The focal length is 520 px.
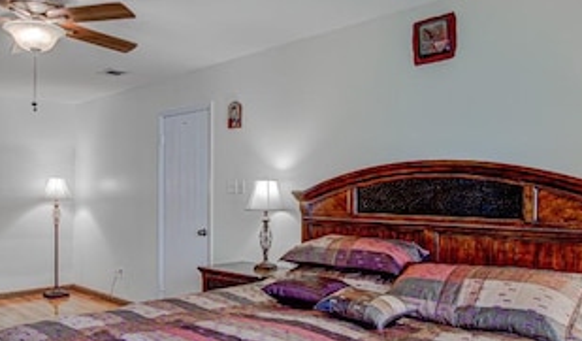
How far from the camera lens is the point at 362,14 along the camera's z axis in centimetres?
349

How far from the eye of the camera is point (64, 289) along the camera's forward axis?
6.39 metres

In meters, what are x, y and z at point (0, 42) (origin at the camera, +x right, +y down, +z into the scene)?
(-2.21, -0.95, 4.00)

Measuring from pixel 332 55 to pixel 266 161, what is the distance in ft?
3.17

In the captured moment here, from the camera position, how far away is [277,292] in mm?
2687

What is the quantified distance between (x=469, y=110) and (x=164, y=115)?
3162 mm

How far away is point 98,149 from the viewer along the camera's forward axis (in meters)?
6.22

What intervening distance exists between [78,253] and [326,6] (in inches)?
188

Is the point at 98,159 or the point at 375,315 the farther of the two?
the point at 98,159

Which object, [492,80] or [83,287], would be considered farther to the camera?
[83,287]

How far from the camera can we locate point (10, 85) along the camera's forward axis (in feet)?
18.1

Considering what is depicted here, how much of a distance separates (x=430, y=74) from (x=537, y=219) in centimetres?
109

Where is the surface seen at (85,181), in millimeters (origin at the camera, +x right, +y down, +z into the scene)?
(-2576, 159, 6433)

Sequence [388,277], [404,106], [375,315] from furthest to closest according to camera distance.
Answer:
1. [404,106]
2. [388,277]
3. [375,315]

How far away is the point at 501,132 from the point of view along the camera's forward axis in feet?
9.62

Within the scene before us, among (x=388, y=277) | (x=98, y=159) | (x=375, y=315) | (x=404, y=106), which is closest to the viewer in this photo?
(x=375, y=315)

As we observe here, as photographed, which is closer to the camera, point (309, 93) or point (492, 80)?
point (492, 80)

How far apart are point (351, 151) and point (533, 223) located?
51.6 inches

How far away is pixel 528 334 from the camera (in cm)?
197

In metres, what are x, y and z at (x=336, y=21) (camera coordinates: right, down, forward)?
(0.30, -0.98, 3.64)

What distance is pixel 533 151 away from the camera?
111 inches

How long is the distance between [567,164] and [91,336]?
2390 mm

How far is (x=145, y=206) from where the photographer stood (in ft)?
17.9
